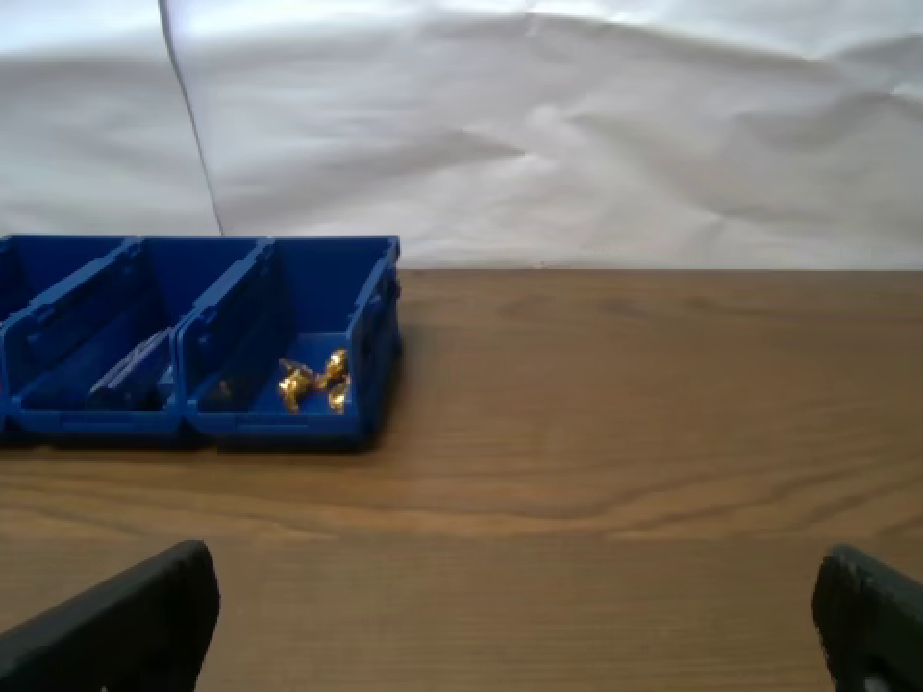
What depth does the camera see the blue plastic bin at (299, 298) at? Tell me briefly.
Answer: Roughly 19.2 inches.
